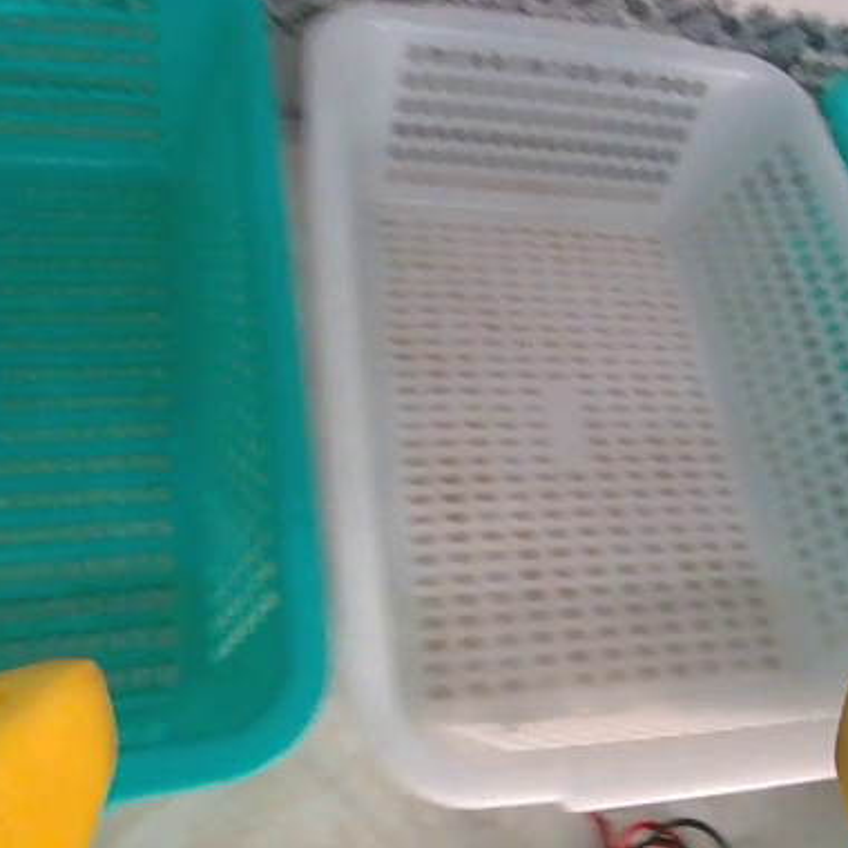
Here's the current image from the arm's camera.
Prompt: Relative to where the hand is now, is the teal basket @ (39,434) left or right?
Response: Left for the teal basket @ (39,434).

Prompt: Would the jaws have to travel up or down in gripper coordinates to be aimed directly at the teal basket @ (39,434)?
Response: To aim directly at the teal basket @ (39,434), the end effector must shift, in its own frame, down.

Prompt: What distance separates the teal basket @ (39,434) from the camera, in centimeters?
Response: I'd say 37.1 cm.

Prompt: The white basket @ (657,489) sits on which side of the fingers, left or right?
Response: Right.

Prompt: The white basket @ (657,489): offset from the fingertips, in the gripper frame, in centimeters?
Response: It's 9.1 cm to the right, 16.3 cm down and 30.1 cm forward.

